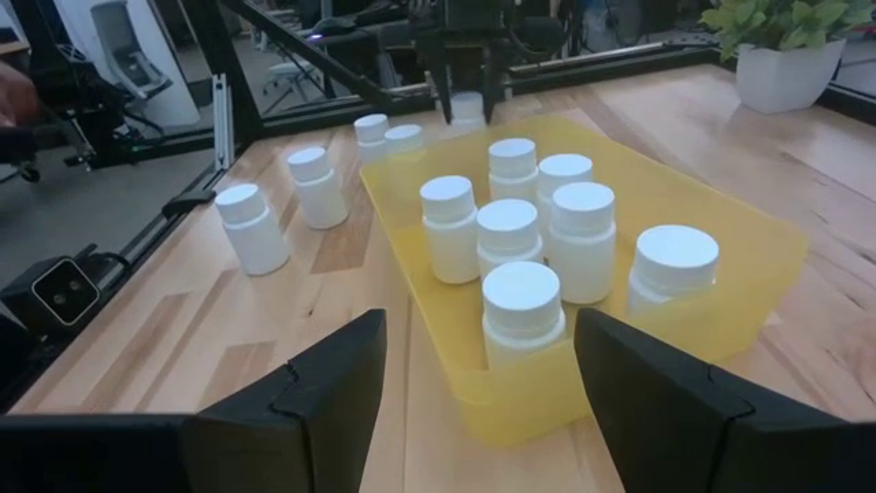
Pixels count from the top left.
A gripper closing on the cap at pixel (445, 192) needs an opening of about 3 centimetres.
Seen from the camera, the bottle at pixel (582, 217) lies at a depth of 25 centimetres.
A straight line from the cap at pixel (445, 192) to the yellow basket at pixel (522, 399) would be 15 centimetres long.
